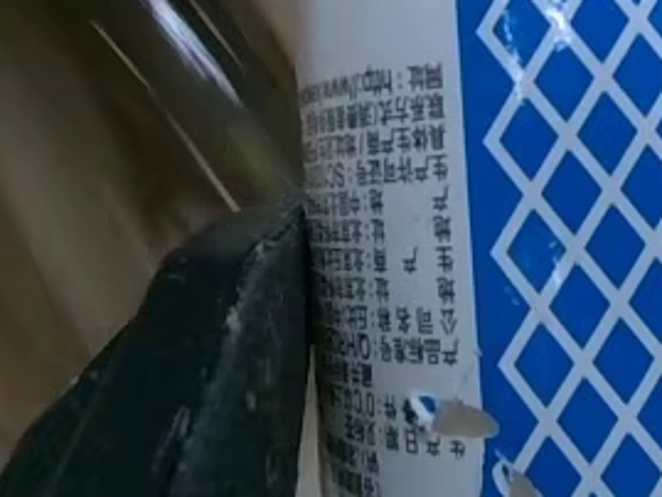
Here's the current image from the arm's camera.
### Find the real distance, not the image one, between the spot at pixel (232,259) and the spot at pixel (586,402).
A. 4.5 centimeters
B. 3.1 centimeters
B

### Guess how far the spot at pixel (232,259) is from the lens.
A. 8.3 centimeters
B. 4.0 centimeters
A

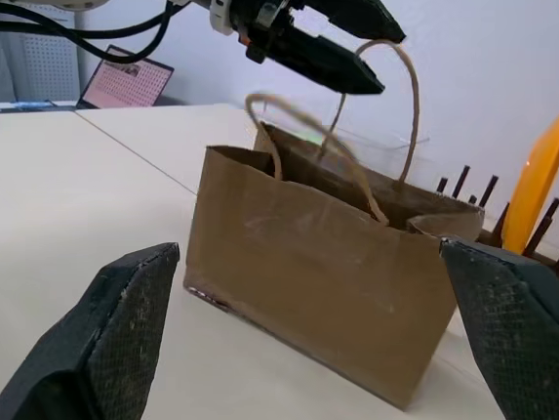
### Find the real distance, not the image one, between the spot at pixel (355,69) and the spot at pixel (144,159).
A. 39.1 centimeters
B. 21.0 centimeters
A

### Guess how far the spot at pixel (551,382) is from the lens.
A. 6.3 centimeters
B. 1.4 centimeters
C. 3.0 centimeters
A

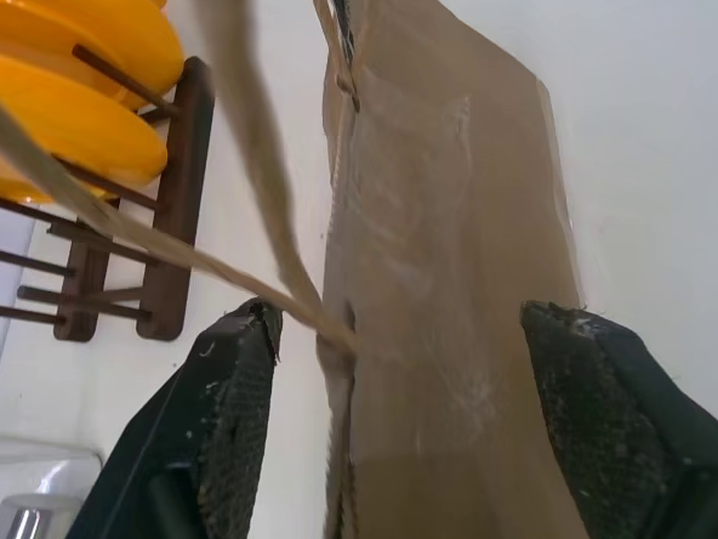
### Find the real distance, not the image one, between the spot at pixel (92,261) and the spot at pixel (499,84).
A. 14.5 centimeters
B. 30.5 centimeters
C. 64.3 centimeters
B

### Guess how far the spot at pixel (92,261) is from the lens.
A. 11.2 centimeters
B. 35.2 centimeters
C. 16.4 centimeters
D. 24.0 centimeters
B

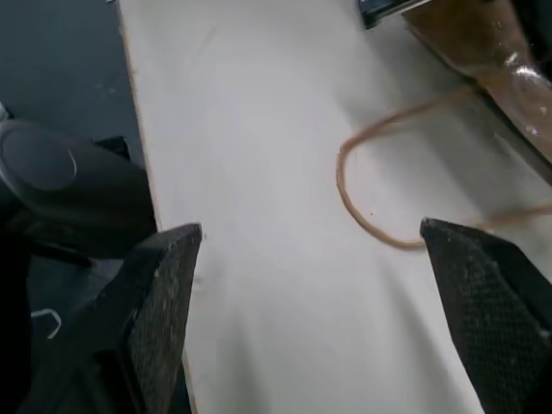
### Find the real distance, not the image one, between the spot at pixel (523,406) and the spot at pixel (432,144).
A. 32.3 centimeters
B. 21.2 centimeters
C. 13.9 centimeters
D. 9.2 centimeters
C

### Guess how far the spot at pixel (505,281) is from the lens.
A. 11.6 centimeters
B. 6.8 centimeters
B

